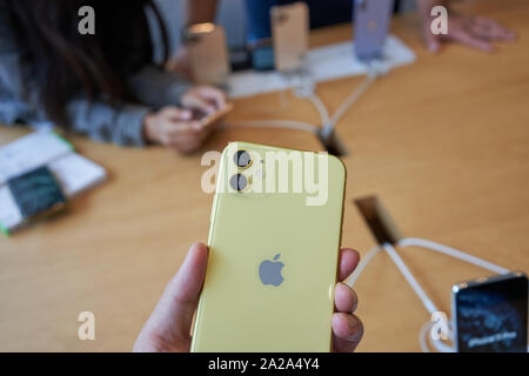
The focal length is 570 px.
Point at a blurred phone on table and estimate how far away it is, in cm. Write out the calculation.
Location: (207, 53)
Endpoints: (200, 24), (214, 84)
Size in the image = sqrt((214 - 200)^2 + (84 - 24)^2) = 62 px
Real size: about 12.5 cm
Distance from the camera = focal length * real size / size in the image = 570 * 12.5 / 62 = 114.9 cm
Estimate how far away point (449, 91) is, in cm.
111.6
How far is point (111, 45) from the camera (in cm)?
118.6
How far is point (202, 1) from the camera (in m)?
1.389
